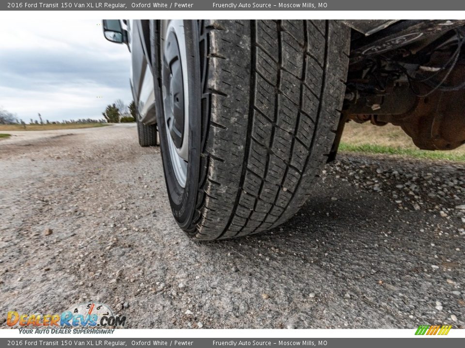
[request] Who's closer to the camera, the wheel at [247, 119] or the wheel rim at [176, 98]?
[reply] The wheel is closer.
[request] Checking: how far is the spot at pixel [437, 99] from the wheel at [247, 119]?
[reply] It's about 79.1 centimetres.
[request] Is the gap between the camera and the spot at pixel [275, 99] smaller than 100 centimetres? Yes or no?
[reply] yes
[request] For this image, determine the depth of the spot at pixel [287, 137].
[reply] The camera is 57.4 centimetres from the spot at pixel [287, 137].
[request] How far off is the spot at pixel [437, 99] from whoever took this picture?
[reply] Roughly 102.7 centimetres.
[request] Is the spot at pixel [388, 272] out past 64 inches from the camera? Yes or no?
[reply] no
